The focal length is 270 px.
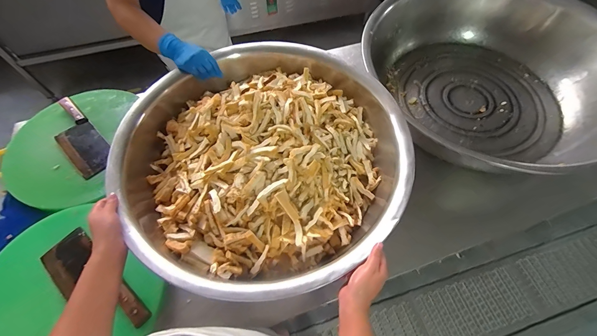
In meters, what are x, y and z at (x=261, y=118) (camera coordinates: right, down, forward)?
(-0.084, -0.110, 0.611)

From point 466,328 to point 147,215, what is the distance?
159.4 cm

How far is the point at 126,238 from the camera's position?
491 mm

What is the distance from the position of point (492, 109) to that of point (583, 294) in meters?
1.385

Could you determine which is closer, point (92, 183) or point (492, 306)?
point (92, 183)

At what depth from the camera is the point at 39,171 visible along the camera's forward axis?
76.1cm

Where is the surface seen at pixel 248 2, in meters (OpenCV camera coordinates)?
(-0.385, -1.285, 2.128)

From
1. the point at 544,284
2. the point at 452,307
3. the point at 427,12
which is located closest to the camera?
the point at 427,12

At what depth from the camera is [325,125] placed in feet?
2.227

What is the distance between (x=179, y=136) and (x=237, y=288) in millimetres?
437

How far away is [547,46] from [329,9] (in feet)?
5.758

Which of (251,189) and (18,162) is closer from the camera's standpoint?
(251,189)

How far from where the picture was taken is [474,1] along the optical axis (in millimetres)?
989

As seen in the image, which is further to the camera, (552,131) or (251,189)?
(552,131)

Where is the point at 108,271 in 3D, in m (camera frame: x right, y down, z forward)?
(-0.318, 0.173, 0.459)

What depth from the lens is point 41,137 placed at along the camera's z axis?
0.819m

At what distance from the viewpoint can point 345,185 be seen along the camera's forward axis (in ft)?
2.155

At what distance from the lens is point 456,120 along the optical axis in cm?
89.6

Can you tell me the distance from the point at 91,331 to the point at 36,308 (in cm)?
30.9

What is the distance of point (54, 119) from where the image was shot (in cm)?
84.0

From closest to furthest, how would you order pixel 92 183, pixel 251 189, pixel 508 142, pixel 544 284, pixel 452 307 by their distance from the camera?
pixel 251 189
pixel 92 183
pixel 508 142
pixel 452 307
pixel 544 284

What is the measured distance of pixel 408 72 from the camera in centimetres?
103.1

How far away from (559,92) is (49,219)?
61.35 inches
